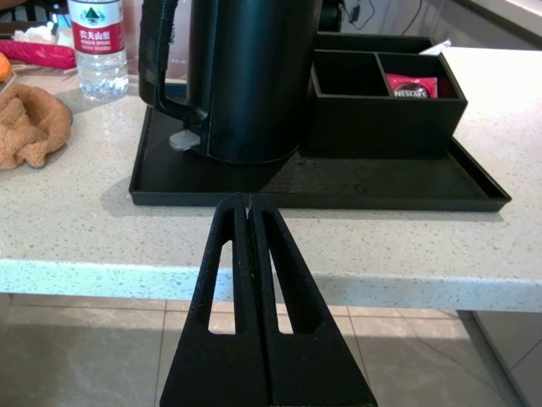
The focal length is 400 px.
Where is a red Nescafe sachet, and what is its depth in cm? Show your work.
Pixel: (406, 86)
Opposite edges: (389, 85), (437, 89)
Apparent size = √((437 - 389)² + (89 - 85)²) = 48 px
Actual size ≈ 5.9 cm
Depth = focal length × actual size / apparent size = 400 × 5.9 / 48 = 49.2 cm
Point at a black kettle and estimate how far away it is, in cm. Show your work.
Pixel: (239, 113)
Opposite edges: (140, 82), (308, 82)
Apparent size = 308 - 140 = 168 px
Actual size ≈ 17.2 cm
Depth = focal length × actual size / apparent size = 400 × 17.2 / 168 = 41.0 cm
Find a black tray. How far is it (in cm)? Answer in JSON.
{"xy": [362, 180], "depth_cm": 43.5}
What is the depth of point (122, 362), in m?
1.249
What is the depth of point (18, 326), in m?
1.315
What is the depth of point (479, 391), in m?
1.200
